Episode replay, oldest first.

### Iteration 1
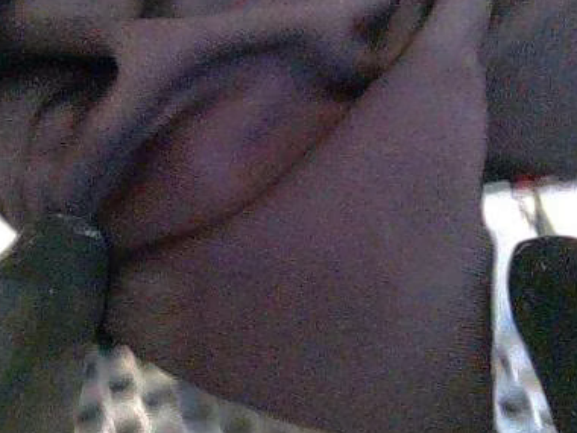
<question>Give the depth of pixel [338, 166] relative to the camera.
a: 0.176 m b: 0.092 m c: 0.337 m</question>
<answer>b</answer>

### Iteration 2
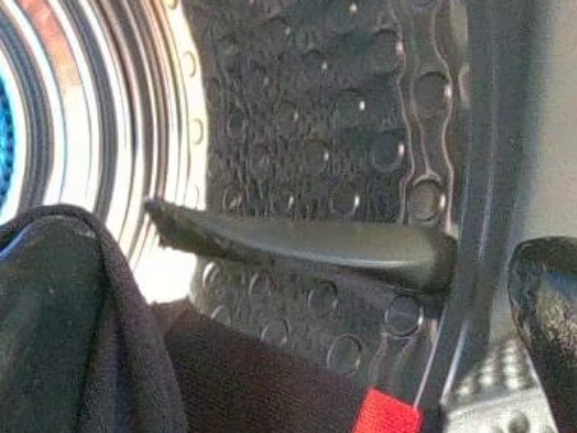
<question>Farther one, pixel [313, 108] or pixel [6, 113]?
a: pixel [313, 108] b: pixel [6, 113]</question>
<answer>b</answer>
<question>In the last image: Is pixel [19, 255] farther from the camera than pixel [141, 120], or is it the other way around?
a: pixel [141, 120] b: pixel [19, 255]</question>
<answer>a</answer>
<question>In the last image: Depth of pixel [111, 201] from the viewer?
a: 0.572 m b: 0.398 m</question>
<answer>a</answer>
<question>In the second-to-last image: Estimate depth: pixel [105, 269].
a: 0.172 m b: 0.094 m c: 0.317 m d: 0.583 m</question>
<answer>b</answer>
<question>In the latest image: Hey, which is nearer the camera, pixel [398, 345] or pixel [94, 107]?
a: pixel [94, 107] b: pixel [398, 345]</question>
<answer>b</answer>
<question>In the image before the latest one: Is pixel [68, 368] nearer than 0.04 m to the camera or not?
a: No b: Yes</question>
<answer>a</answer>
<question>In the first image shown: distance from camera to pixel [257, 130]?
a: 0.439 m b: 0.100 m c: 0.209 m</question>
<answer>b</answer>
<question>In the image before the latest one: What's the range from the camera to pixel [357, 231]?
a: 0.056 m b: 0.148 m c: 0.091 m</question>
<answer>c</answer>
